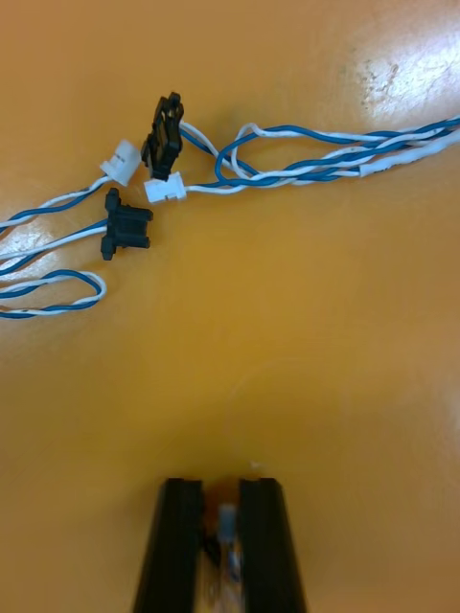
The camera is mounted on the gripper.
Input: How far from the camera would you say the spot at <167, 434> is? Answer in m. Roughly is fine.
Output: 0.10 m, roughly.
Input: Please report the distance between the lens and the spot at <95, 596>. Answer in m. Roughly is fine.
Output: Looks like 0.11 m.
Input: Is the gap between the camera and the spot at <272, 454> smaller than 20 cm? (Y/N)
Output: Y
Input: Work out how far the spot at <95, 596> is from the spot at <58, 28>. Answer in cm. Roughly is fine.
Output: Estimated: 15 cm.
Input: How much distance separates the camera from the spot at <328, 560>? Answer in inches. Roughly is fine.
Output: Its depth is about 4 in.
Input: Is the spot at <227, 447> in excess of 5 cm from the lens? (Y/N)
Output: Y
